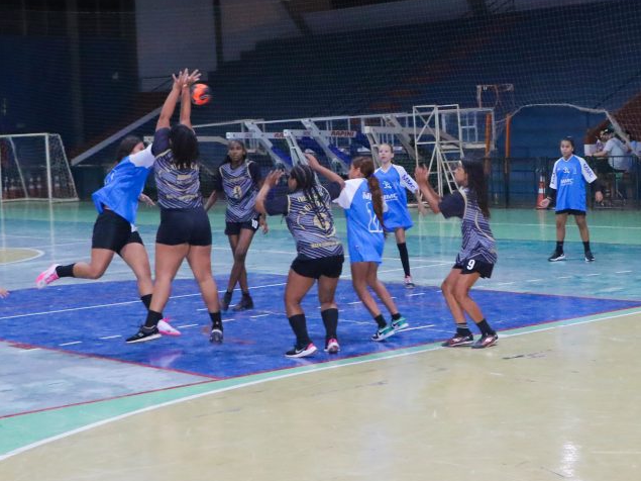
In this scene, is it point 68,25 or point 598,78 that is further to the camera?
point 68,25

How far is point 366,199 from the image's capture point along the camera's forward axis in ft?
33.3

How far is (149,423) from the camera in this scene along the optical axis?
7.39 metres

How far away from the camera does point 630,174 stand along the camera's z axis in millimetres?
26636

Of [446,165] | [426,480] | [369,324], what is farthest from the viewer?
[446,165]

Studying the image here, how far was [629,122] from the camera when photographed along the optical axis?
30.2 m

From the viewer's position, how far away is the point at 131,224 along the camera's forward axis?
35.6 feet

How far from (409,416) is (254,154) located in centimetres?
2557

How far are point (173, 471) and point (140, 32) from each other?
3678 centimetres

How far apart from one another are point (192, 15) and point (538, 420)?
3653 centimetres

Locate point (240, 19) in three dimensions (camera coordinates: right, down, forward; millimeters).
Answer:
(-2994, -8281, 41943)

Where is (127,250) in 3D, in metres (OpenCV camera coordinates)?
(-1.86, 0.09, 10.81)

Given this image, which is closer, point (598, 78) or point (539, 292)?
point (539, 292)

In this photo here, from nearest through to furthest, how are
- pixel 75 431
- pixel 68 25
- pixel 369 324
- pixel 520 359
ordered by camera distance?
pixel 75 431 → pixel 520 359 → pixel 369 324 → pixel 68 25

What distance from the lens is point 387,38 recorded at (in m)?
38.0

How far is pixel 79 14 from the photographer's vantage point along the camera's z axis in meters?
41.8

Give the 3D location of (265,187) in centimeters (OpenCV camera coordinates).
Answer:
(-47, -46, 967)

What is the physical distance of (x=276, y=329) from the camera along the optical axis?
1114 cm

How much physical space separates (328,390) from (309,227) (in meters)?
1.75

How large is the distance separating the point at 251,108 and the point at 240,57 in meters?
3.68

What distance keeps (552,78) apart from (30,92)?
1941 cm

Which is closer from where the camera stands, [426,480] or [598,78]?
[426,480]

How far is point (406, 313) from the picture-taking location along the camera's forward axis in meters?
11.9
